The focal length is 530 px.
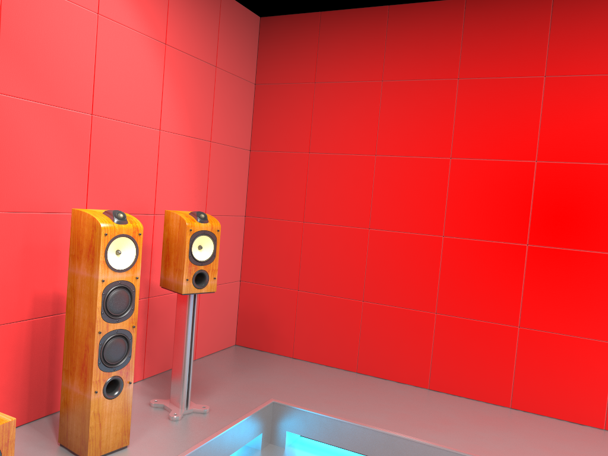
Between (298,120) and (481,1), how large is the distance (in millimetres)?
1412

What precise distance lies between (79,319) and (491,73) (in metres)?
2.68

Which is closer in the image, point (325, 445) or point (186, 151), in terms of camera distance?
point (325, 445)

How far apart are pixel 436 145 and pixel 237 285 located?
1785mm

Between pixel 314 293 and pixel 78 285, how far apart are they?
6.15 feet

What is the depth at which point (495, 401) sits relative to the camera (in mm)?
3241

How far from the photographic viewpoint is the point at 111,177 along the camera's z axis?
2.81 meters

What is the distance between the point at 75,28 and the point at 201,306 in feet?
6.25

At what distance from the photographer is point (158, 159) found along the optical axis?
10.2ft

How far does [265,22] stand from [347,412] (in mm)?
2804

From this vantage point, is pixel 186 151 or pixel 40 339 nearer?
pixel 40 339

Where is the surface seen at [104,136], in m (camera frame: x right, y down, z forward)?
(-1.04, -0.47, 2.74)

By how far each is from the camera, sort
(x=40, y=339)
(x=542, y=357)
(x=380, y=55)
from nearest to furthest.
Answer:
1. (x=40, y=339)
2. (x=542, y=357)
3. (x=380, y=55)

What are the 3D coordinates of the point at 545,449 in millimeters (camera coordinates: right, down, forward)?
(1225, 1123, 2673)

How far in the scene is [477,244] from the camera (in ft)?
10.8

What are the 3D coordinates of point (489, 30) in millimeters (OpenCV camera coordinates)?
(1139, -1212, 3232)

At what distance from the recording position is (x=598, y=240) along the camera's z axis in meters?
2.99

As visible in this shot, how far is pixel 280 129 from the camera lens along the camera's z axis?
3882mm

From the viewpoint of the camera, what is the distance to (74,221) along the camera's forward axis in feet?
7.37

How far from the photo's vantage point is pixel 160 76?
306 cm

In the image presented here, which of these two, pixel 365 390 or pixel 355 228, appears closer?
pixel 365 390

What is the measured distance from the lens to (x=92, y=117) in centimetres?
266

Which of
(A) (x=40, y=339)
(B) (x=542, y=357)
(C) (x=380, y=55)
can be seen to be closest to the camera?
(A) (x=40, y=339)
